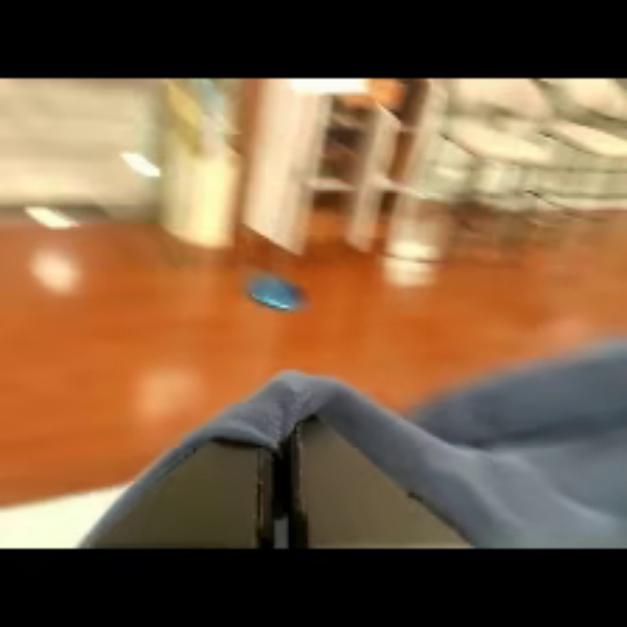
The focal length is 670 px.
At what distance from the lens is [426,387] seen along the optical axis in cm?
297.1
